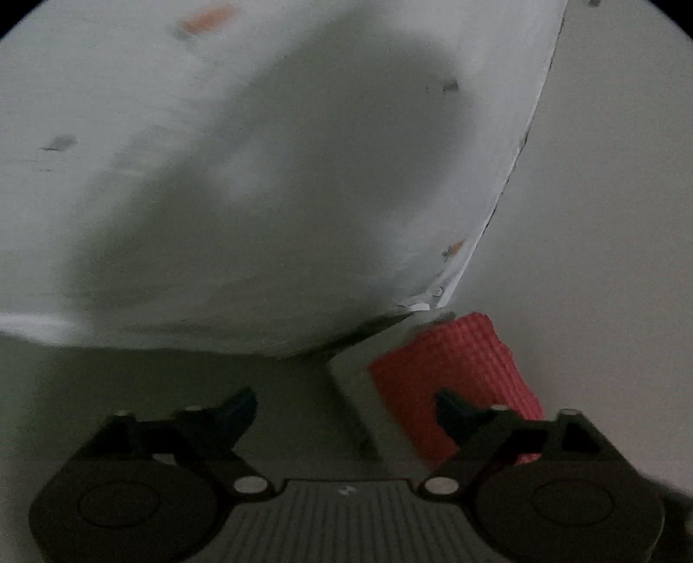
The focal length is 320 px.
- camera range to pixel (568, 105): 360 millimetres
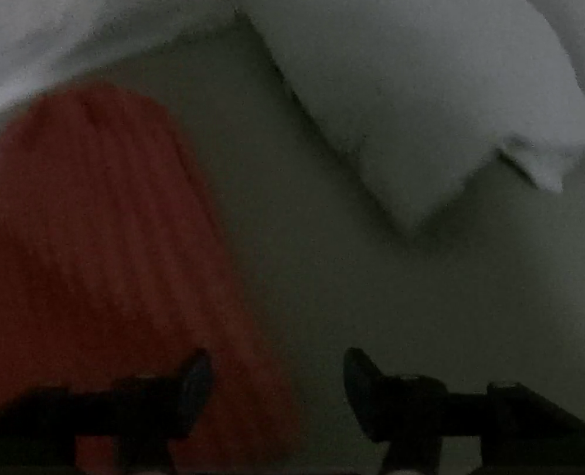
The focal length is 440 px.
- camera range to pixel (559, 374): 176 millimetres
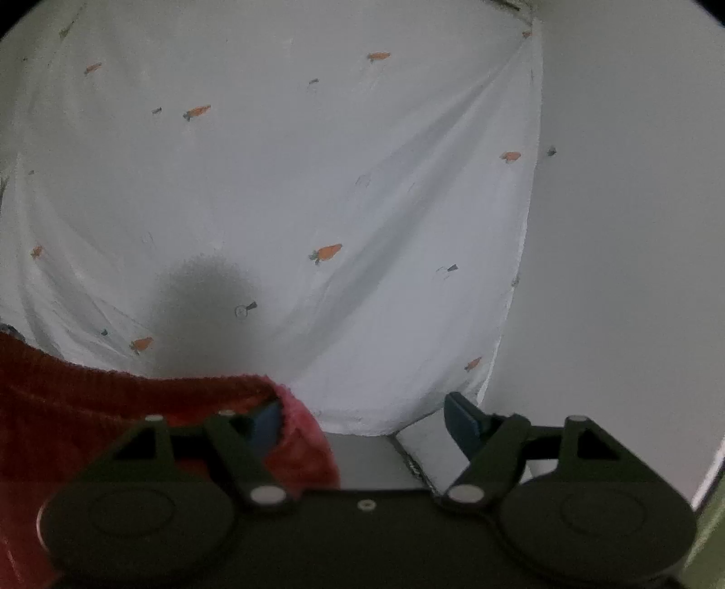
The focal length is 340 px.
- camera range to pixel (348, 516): 50 millimetres
